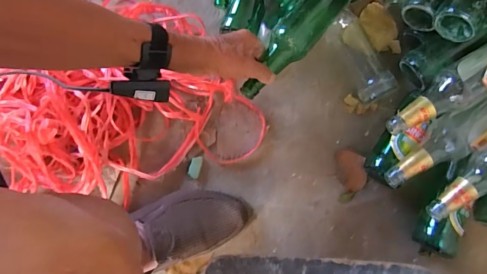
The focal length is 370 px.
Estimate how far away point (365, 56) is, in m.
0.647
